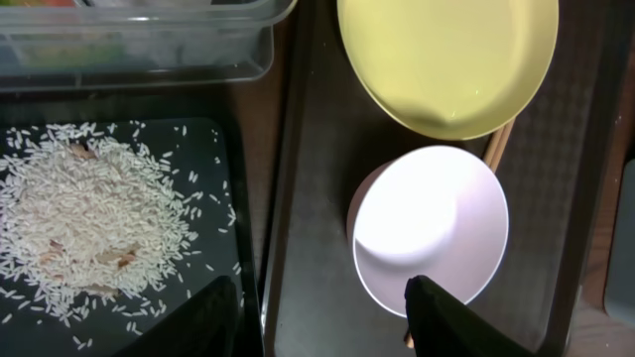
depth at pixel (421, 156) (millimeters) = 229
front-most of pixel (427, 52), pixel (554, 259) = pixel (427, 52)
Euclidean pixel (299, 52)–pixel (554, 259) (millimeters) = 308
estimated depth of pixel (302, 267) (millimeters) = 247
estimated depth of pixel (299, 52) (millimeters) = 229
